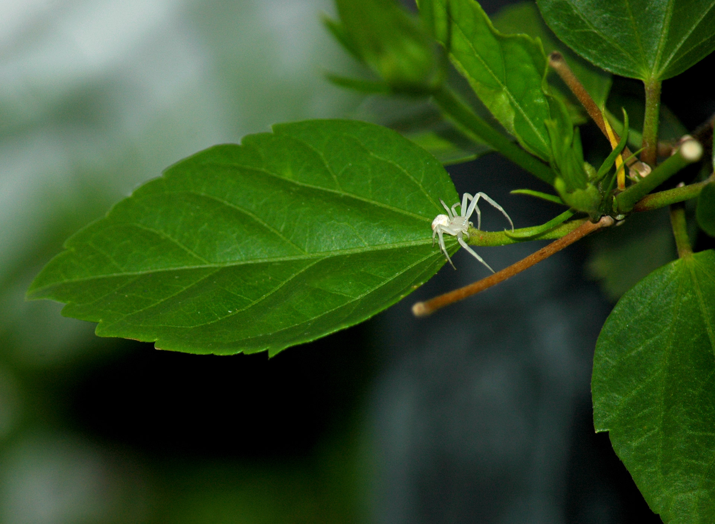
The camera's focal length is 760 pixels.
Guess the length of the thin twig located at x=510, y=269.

Approx. 3.1 centimetres.

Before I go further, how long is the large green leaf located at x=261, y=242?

Approx. 7.1 centimetres.

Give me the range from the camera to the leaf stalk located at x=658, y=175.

Approx. 10.1 centimetres.

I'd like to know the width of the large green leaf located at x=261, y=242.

Approx. 3.4 centimetres.

